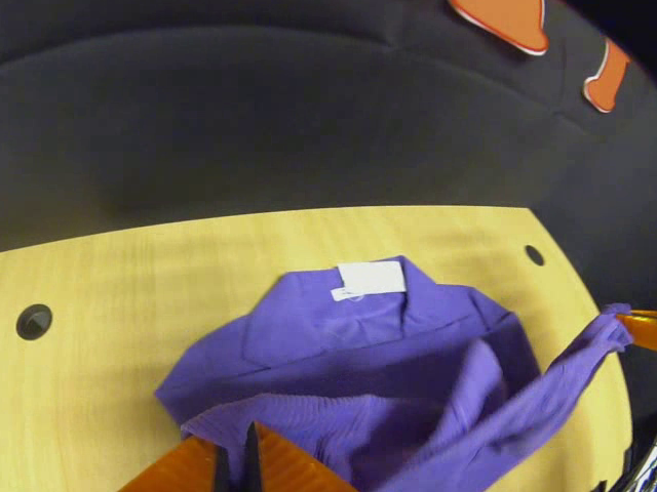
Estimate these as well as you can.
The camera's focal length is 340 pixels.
Q1. What's the front-to-back distance from the spot at x=390, y=372 to the spot at x=336, y=198, relative to the camera?
A: 25 cm
B: 9 cm
C: 18 cm
D: 12 cm
A1. C

Q2. As seen in the photo, which lies farther from the camera: the spot at x=431, y=324 or the spot at x=235, y=230?
A: the spot at x=431, y=324
B: the spot at x=235, y=230
A2. B

Q3. How far does the camera sit from the spot at x=122, y=475?
A: 22 cm
B: 11 cm
A3. A

Q4. Please compare the spot at x=183, y=378 and the spot at x=315, y=291 and say which is nearer to the camera.
A: the spot at x=183, y=378
B: the spot at x=315, y=291
A4. A

Q5. For the log: distance between the spot at x=235, y=230 and the spot at x=431, y=324?
A: 123 cm
B: 62 cm
C: 31 cm
A5. C

